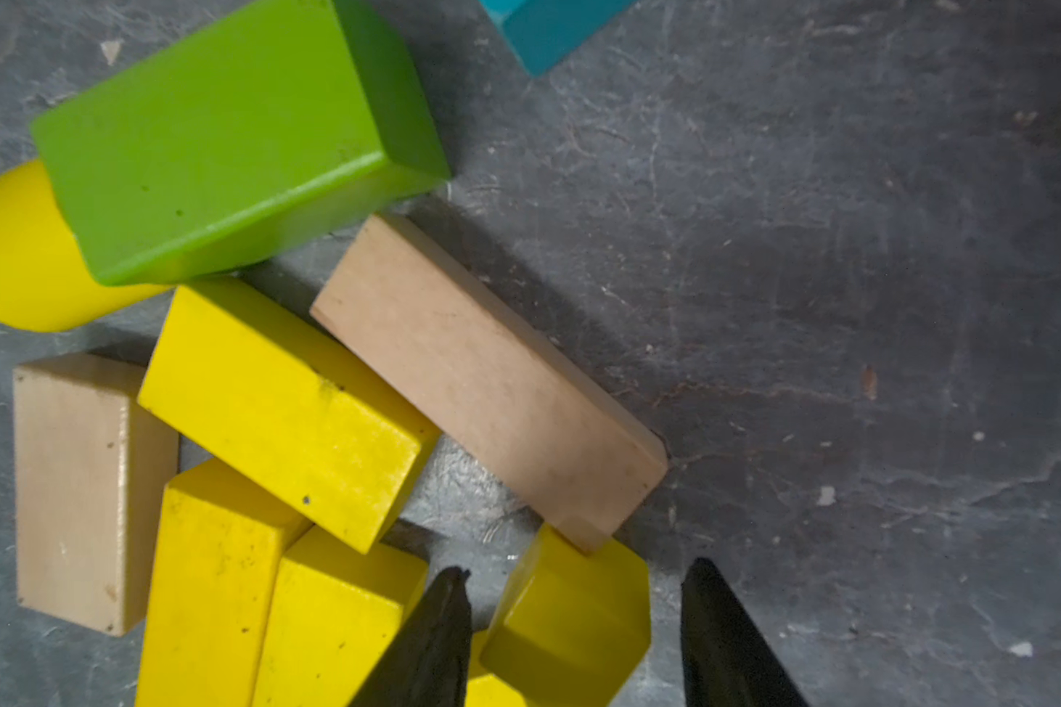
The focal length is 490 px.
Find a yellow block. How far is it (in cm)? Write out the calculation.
Position in the image: (255, 382)
Edge pixels: (164, 324), (410, 489)
Apparent size = sqrt((410 - 164)^2 + (489 - 324)^2) = 296 px
True size: about 6.2 cm
Depth = focal length * true size / apparent size = 490 * 6.2 / 296 = 10.3 cm
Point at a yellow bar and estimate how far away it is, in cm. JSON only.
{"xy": [3, 246], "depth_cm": 9.2}
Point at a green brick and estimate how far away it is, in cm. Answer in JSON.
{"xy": [264, 134], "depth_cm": 8.0}
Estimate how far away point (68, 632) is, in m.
0.14
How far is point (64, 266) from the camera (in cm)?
9.3
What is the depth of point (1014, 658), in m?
0.11
